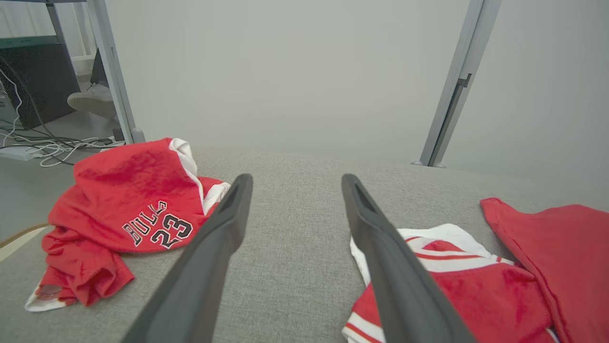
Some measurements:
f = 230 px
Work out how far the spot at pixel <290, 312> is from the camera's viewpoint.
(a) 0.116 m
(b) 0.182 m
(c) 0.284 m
(b)
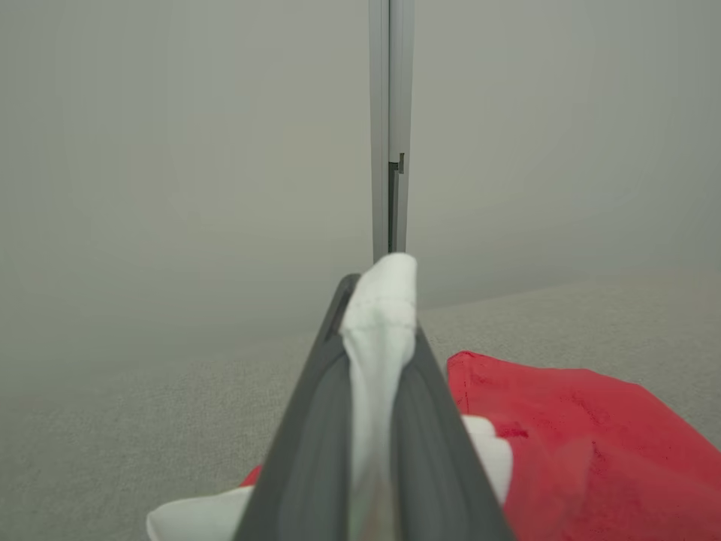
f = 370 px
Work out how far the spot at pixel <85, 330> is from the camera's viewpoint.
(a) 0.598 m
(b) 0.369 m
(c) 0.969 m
(a)
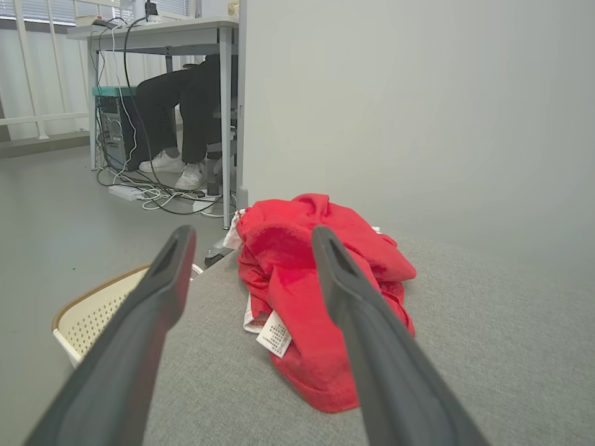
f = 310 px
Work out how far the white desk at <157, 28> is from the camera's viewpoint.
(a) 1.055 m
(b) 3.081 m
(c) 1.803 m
(a)
